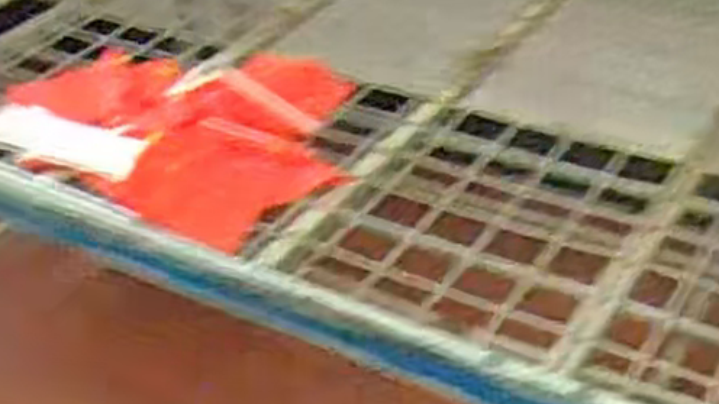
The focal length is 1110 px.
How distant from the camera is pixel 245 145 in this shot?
4.094 ft

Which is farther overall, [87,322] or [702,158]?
[87,322]

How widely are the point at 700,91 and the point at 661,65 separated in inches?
2.54

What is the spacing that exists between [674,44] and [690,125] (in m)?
0.127

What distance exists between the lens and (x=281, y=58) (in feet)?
4.763

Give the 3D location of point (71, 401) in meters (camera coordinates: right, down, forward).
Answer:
(-0.455, 0.316, 1.730)

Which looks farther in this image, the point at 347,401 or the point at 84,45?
the point at 347,401

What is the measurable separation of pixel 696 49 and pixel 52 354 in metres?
1.049

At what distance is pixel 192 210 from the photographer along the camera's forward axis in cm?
119.8

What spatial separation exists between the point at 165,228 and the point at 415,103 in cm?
35.2

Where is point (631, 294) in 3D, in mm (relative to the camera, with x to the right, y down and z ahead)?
(258, 88, 1061)

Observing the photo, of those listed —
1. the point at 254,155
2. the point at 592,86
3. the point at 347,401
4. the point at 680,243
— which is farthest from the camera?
the point at 347,401

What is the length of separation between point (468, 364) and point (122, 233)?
40.1cm

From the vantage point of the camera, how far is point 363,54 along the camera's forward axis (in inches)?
60.11

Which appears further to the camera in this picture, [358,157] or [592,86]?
[592,86]

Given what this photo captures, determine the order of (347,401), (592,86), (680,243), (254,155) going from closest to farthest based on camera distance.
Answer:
(680,243) → (254,155) → (592,86) → (347,401)

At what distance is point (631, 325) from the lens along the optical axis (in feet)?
3.370

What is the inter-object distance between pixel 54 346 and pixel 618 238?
0.968 metres

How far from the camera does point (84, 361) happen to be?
5.706ft

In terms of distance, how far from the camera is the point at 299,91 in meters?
1.404

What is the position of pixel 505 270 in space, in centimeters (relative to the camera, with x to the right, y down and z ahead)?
(14.5, 6.8, 110.7)

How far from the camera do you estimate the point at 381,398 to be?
172.0cm

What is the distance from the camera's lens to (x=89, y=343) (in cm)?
173.4
